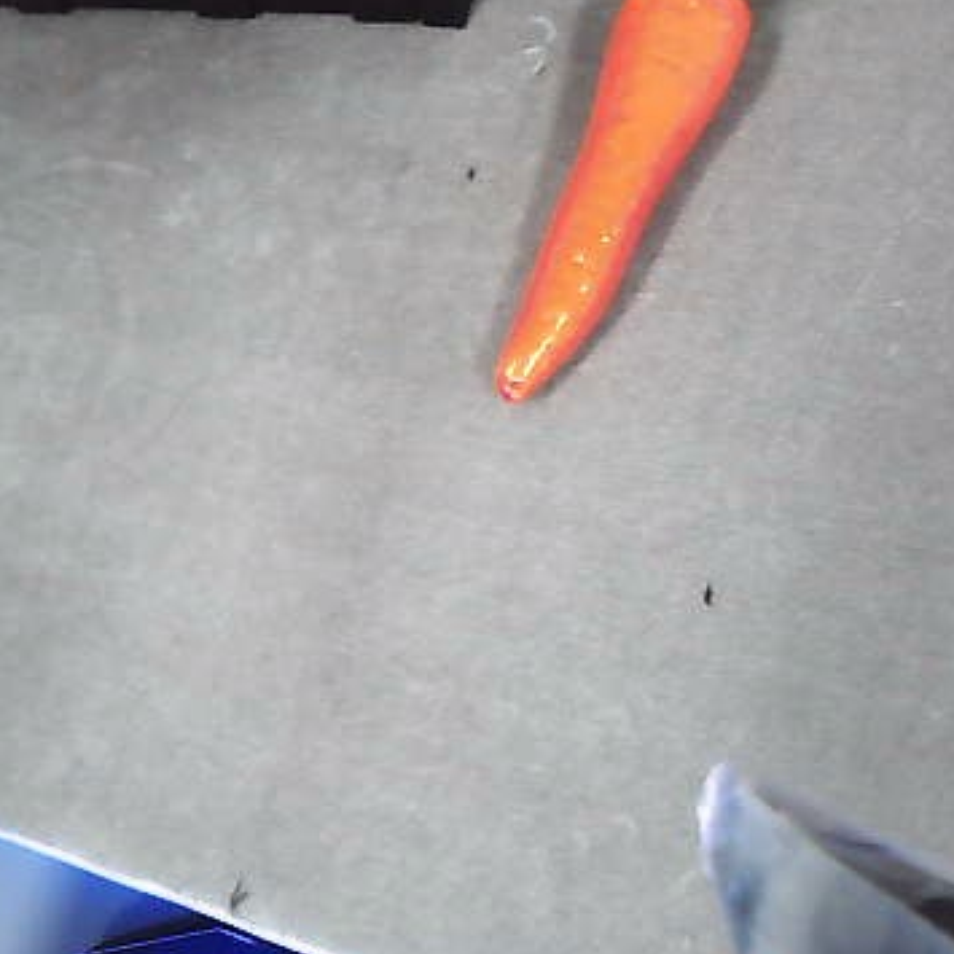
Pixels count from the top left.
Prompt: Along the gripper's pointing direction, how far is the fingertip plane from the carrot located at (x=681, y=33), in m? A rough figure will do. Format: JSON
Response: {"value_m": 0.27}

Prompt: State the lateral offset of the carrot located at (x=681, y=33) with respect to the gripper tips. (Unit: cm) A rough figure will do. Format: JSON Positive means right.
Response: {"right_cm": 11}

